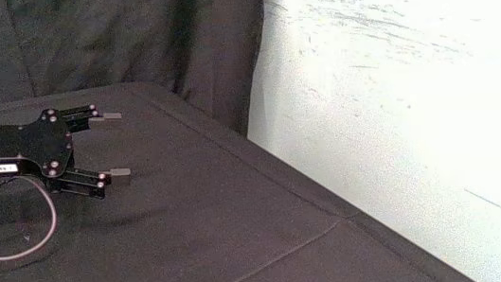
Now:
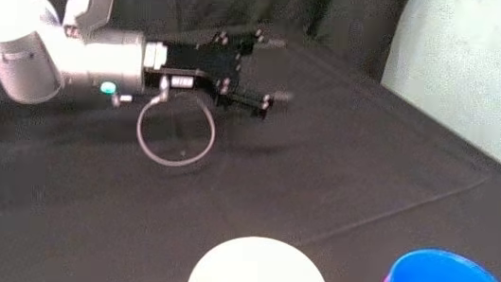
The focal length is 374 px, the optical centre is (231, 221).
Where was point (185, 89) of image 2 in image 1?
[9, 175]
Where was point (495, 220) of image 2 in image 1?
[348, 264]
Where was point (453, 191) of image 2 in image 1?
[309, 240]
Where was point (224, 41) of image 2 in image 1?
[53, 118]
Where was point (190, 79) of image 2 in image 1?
[13, 165]
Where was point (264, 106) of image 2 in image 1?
[100, 185]
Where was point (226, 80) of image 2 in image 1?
[54, 163]
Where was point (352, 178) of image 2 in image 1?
[213, 240]
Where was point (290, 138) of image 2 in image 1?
[149, 205]
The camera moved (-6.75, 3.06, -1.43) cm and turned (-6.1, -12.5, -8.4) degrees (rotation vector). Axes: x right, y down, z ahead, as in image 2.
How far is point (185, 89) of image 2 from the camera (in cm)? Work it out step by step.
Match in image 1: (9, 175)
Lens distortion: small
Without the rotation = (9, 175) rotated by (6.1, 12.5, 8.4) degrees = (115, 116)
Parallax in x = 115 - 185 = -70 px
Pixels from centre = 115 - 231 = -116 px
Depth = (focal length · move right - pixels from centre · move ahead) / parallax = (374 · (-6.75) - (-116) · (-1.43)) / (-70) = (-2524.5 - 165.88) / (-70) = -2690.38 / (-70) = 38.4 cm
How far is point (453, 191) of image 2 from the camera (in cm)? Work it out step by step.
Match in image 1: (309, 240)
Lens distortion: small
Without the rotation = (309, 240) rotated by (6.1, 12.5, 8.4) degrees = (398, 218)
Parallax in x = 398 - 453 = -55 px
Pixels from centre = 398 - 231 = 167 px
Depth = (focal length · move right - pixels from centre · move ahead) / parallax = (374 · (-6.75) - 167 · (-1.43)) / (-55) = (-2524.5 - (-238.81)) / (-55) = -2285.69 / (-55) = 41.6 cm
